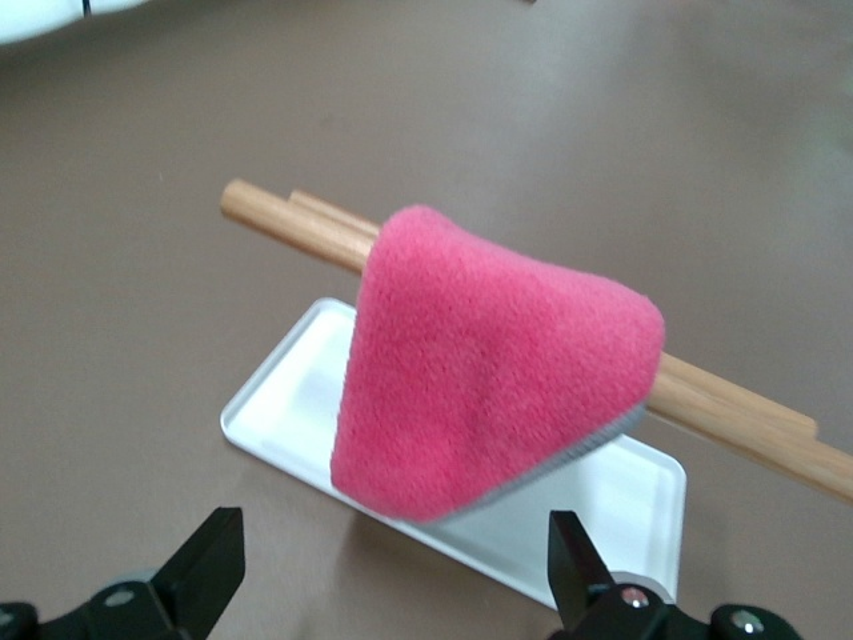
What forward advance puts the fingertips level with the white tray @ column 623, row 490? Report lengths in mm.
117

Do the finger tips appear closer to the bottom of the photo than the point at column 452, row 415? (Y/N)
Y

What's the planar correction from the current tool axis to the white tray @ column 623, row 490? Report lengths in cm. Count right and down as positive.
+11.6, +3.9

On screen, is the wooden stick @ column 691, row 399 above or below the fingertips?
above

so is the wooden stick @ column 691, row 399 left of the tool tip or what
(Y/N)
N

